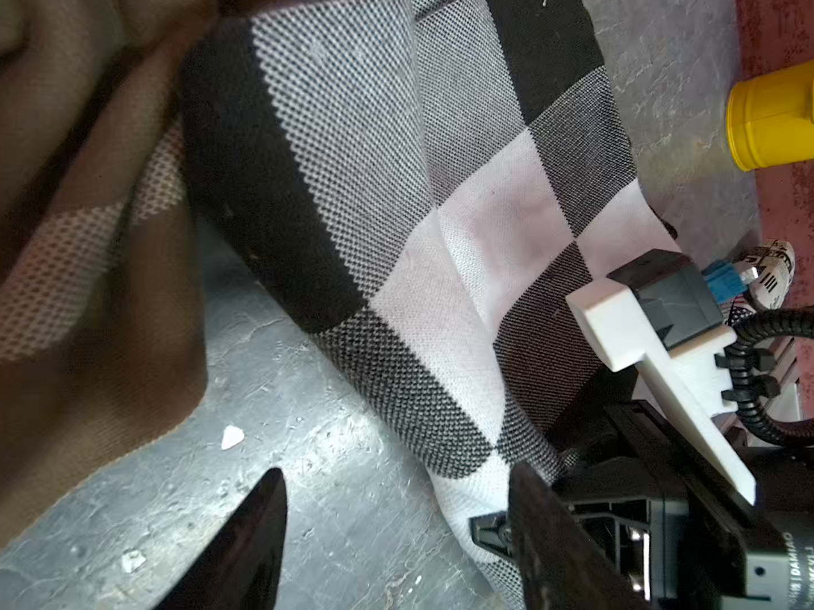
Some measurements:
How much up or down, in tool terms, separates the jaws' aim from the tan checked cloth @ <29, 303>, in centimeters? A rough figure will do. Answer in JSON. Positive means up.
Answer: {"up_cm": 3}
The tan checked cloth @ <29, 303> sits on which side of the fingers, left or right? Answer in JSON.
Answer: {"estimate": "left"}
